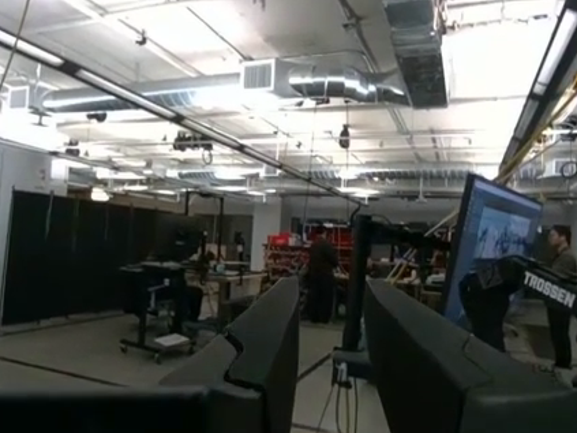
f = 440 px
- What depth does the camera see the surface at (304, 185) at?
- That's 568 cm.
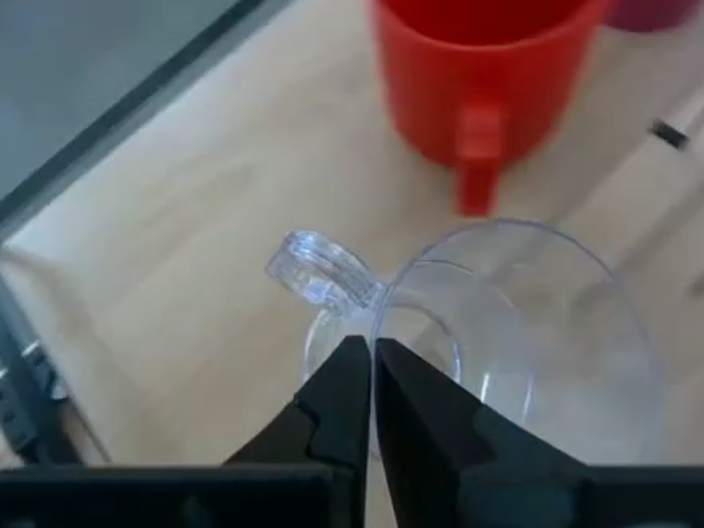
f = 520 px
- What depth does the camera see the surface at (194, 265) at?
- That's 27 cm.
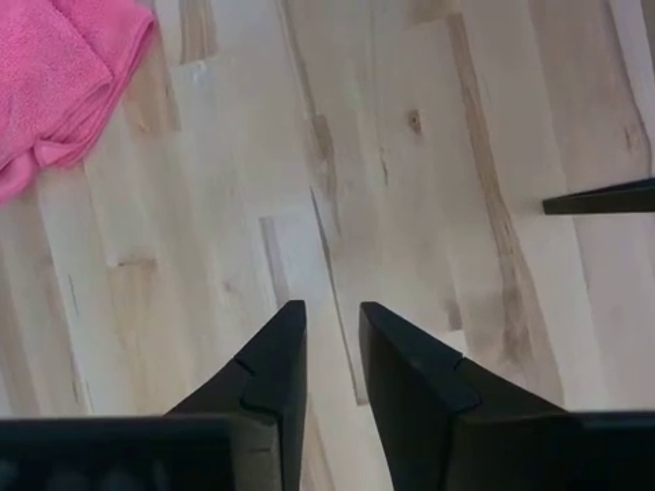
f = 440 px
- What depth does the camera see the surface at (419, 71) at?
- That's 32 cm.
